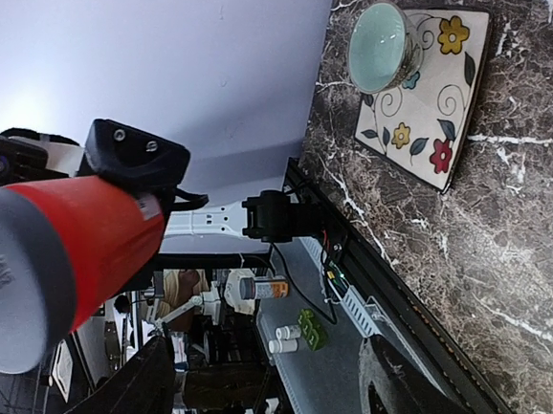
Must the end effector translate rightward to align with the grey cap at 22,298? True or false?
false
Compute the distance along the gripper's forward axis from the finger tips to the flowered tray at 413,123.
Looks like 31.5 centimeters.
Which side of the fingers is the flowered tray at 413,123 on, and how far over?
18.5 centimeters right, approximately.
